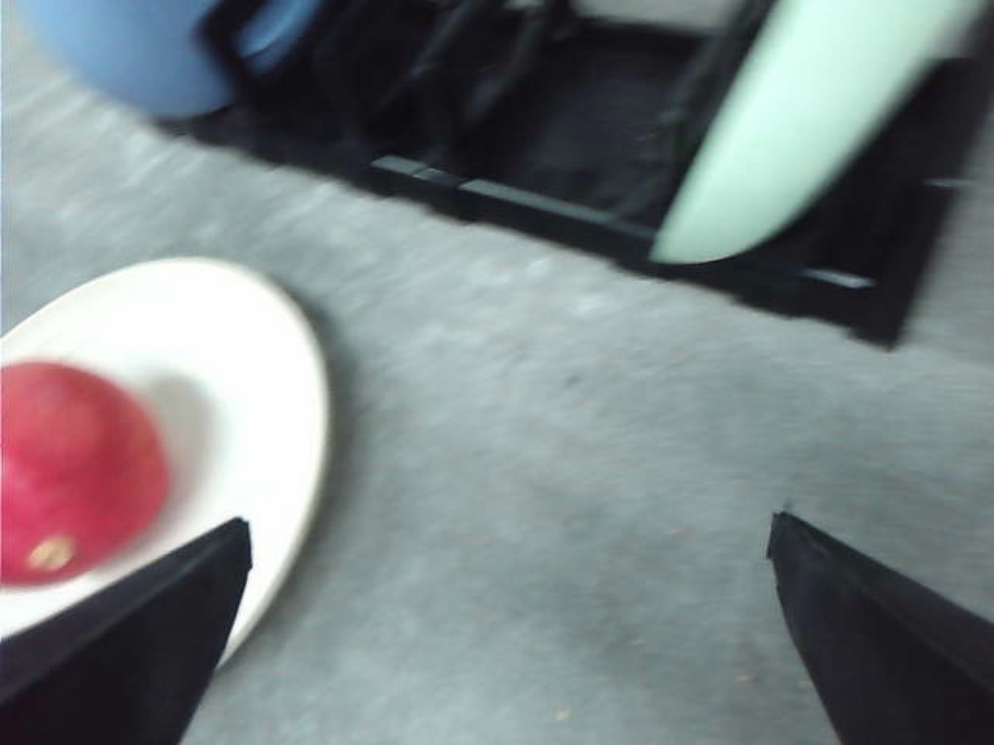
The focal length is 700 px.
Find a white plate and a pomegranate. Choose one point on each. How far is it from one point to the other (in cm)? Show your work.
White plate: pixel (194, 334), depth ≈ 31.3 cm
Pomegranate: pixel (84, 488), depth ≈ 22.6 cm
Gap across the image ≈ 5.4 cm
Depth gap = 31.3 − 22.6 = 8.7 cm
Total distance = √(gap across the image² + depth gap²) = √(5.4² + 8.7²) = 10.2 cm
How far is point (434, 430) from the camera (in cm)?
26.3
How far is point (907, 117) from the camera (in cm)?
25.2
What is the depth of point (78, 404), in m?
0.237
